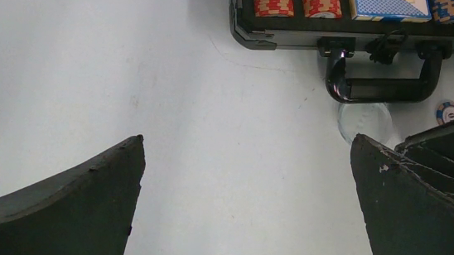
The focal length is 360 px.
Prompt: Where is the case handle near x=349, y=90 left-right relative to the gripper fingers, and how far?
Response: right by 10.7 cm

Prompt: Distance of the case handle near x=349, y=90 from the lens?
Response: 38.1 cm

